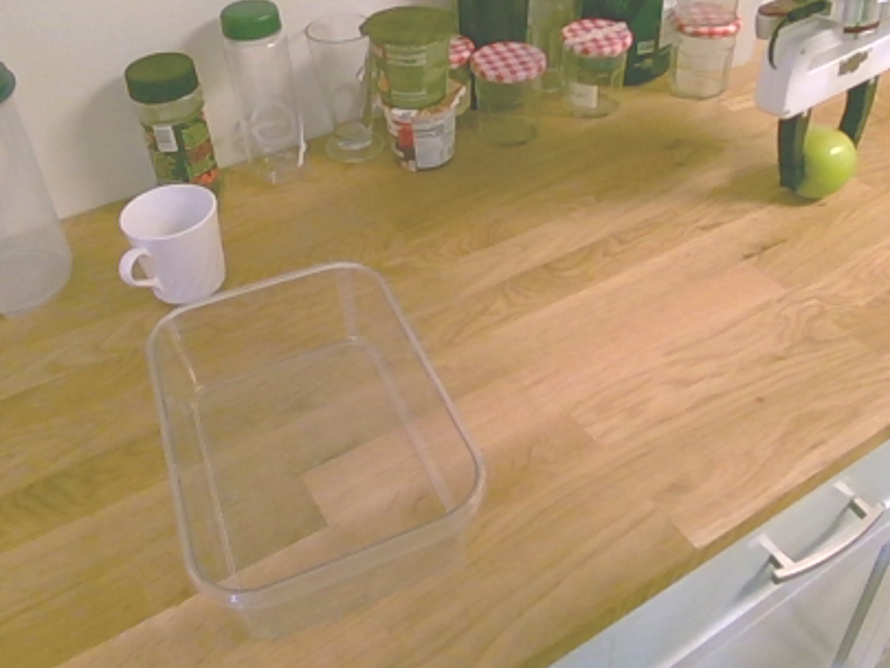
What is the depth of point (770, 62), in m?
0.75
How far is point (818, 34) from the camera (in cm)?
74.9
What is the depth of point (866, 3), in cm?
73.8
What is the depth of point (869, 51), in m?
0.81
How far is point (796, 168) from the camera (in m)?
0.83
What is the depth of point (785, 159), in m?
0.84
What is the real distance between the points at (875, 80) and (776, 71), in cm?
16.1
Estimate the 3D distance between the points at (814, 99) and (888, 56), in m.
0.11
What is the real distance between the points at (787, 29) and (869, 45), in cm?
11.3
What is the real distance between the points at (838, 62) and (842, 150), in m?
0.14
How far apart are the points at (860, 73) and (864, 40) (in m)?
0.03
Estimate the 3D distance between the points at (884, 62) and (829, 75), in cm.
8.8
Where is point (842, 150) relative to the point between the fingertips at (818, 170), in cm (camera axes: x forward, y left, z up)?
1.5, -3.1, 2.1
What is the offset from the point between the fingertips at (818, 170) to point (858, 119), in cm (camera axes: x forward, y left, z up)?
-1.4, -3.4, 5.0
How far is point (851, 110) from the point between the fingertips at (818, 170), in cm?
6.6
